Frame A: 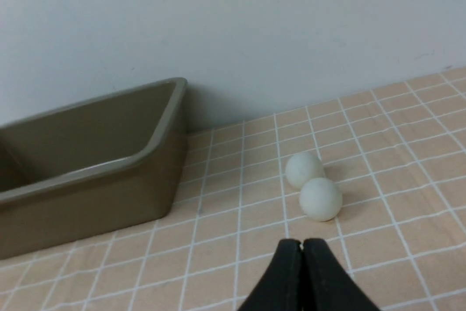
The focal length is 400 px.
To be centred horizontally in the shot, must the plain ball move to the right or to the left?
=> Left
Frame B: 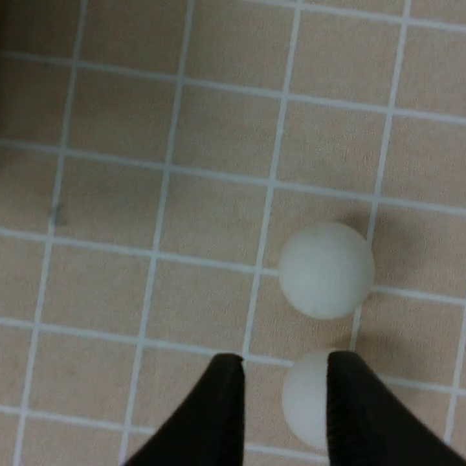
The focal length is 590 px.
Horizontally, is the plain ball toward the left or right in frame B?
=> Right
